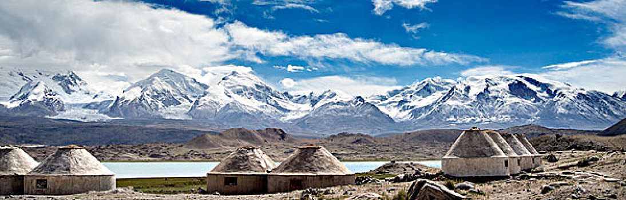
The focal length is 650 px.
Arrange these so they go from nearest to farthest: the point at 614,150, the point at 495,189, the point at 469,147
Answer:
1. the point at 495,189
2. the point at 469,147
3. the point at 614,150

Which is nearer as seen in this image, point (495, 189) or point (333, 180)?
point (495, 189)

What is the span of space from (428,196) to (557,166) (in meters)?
29.9

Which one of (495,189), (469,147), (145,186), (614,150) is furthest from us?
(614,150)

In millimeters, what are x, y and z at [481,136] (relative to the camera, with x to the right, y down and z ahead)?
(10261, 2247, 39375)

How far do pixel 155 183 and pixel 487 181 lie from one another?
154 feet

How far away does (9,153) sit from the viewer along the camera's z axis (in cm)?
4206

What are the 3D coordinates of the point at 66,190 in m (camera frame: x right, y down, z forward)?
(-15.11, 5.51, 39.56)

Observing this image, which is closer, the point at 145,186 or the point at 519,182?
the point at 519,182

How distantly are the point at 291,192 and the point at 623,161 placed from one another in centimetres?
2242

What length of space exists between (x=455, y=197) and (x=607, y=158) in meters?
28.7

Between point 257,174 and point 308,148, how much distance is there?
3.80 m

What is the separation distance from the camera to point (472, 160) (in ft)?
123

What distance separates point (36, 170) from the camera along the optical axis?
132ft

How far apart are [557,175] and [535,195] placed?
10.1 metres

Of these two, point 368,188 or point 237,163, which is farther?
point 237,163

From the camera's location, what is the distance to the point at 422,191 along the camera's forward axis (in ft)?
84.9

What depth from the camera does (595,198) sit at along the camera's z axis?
78.5ft

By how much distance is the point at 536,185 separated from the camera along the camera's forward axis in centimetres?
3075

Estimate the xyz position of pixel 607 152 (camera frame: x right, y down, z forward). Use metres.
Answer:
(29.96, 5.33, 65.81)

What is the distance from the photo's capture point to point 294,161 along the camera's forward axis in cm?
4200

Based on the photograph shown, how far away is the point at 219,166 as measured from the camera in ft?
145

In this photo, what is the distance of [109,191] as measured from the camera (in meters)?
40.3
